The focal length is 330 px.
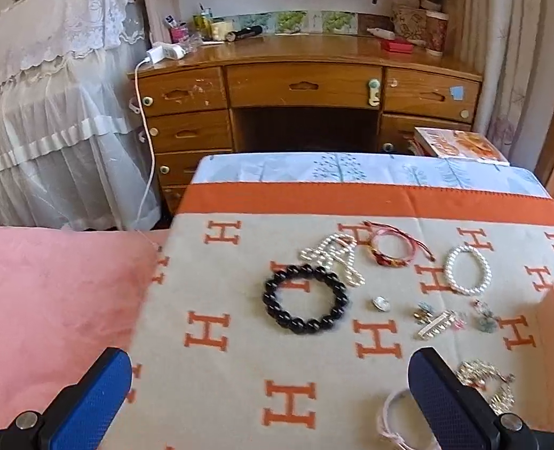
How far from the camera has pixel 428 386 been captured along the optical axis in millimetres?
89

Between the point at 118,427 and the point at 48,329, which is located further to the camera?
the point at 48,329

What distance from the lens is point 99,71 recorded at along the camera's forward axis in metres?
0.98

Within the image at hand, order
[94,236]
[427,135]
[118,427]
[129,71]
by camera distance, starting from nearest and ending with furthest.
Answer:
[118,427] → [94,236] → [427,135] → [129,71]

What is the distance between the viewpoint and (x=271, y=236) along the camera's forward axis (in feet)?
1.38

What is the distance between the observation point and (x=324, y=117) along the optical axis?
1.12 meters

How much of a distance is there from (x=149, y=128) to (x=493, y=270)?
1.14 meters

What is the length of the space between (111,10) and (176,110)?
0.50 metres

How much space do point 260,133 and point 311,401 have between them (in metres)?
1.14

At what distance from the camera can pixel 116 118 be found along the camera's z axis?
1.09 meters

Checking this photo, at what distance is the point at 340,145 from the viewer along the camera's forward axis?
3.935ft

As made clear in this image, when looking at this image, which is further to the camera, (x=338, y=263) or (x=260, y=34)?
(x=260, y=34)

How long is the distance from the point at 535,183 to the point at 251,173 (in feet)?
1.82

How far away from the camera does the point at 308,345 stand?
0.30m

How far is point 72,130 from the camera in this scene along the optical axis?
1.00m

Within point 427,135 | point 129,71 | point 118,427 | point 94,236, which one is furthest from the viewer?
point 129,71

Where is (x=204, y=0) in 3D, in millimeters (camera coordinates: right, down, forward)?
(-315, -1033, 1213)

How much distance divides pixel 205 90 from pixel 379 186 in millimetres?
755

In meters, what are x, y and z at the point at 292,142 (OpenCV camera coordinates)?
(0.064, -0.332, 1.295)

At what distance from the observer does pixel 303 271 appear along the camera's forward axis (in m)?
0.37

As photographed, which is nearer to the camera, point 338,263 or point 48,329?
point 338,263

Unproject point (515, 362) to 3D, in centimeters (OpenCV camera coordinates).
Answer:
(25.8, 13.8, 25.9)

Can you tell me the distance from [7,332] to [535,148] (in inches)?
57.88
